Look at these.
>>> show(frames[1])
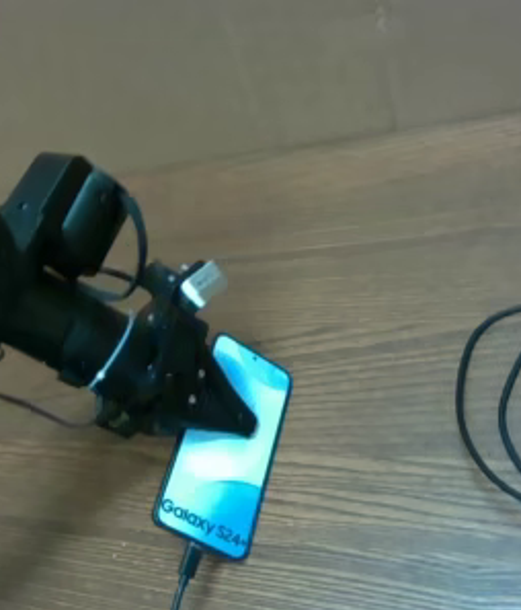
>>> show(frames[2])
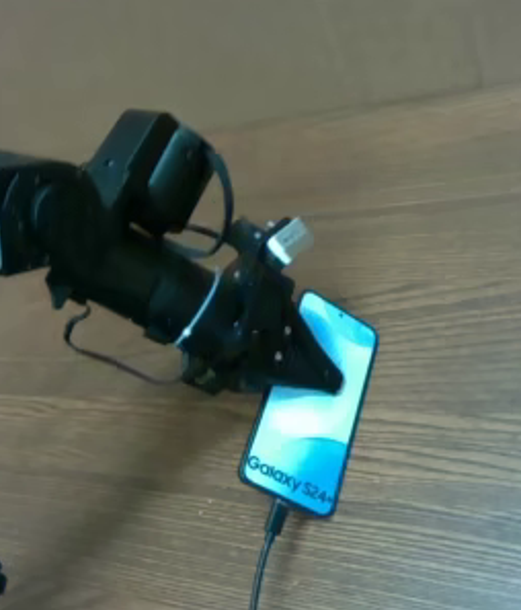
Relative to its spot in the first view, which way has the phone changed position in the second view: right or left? Right
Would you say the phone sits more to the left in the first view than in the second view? Yes
